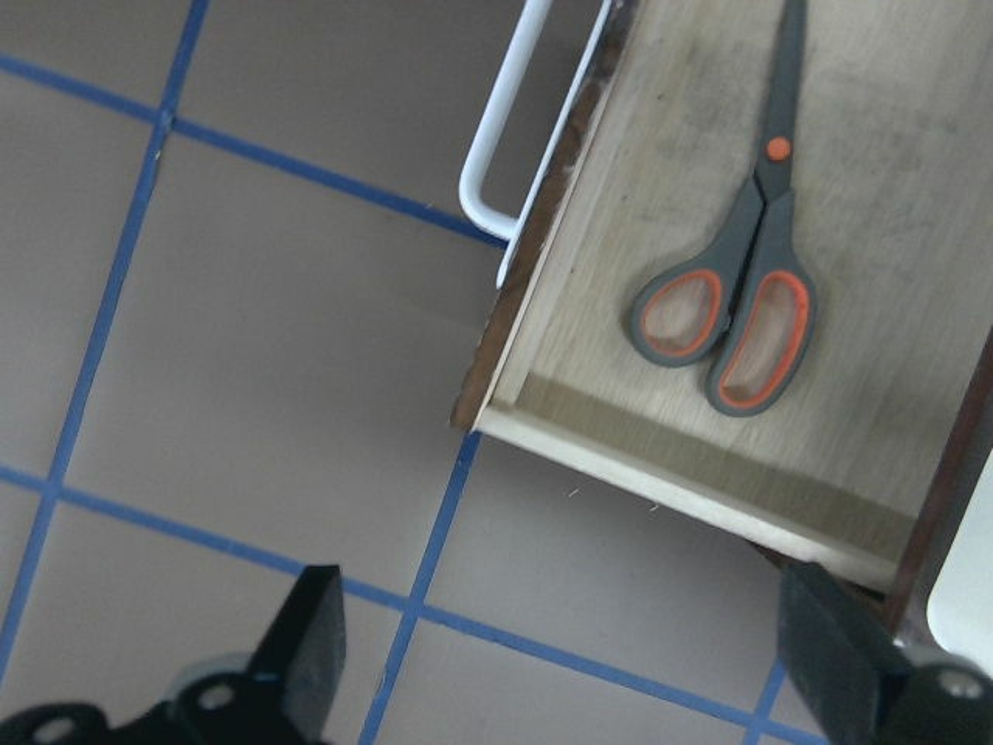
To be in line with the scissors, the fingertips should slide 10 cm to the right.
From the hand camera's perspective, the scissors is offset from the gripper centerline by 8 cm up.
